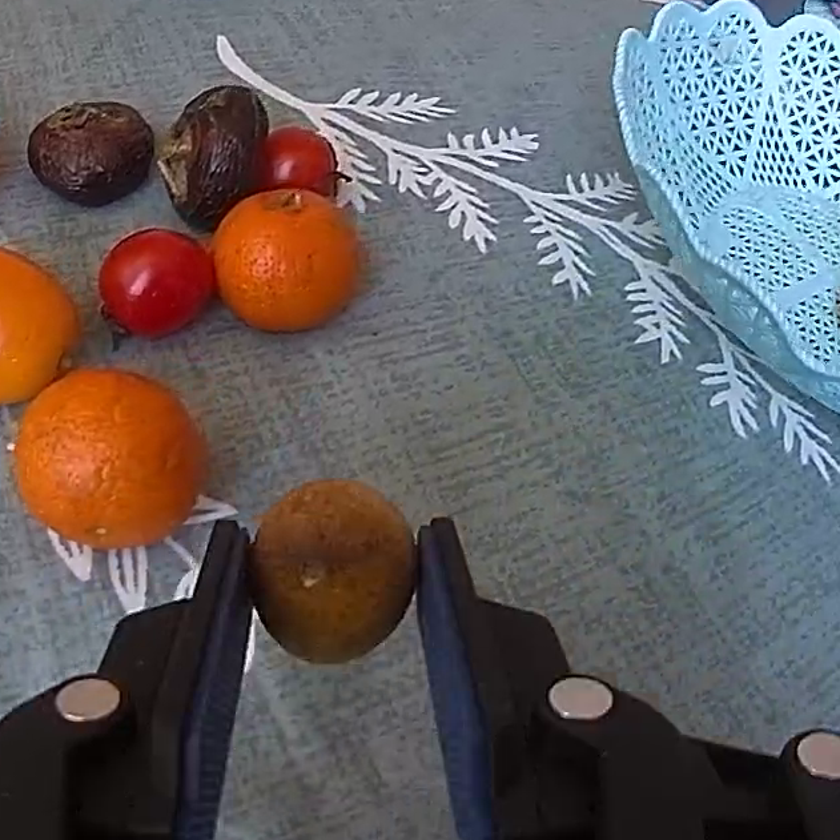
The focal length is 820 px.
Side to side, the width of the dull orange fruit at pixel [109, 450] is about 0.038 metres.
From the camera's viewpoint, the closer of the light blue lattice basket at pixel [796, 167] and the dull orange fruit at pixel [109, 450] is the dull orange fruit.
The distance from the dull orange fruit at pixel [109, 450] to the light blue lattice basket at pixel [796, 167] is 0.304 metres.
